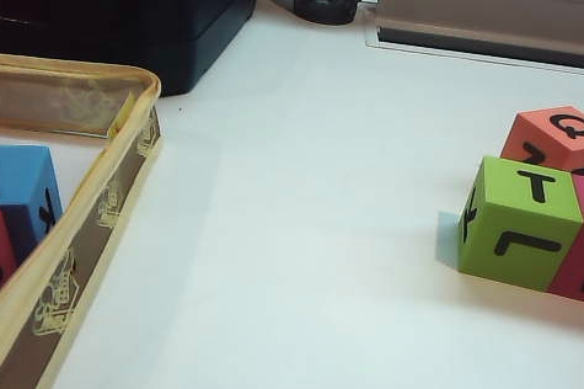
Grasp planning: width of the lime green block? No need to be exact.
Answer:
About 63 mm.
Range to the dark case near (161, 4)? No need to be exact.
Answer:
About 400 mm.
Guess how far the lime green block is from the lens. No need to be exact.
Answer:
About 291 mm.
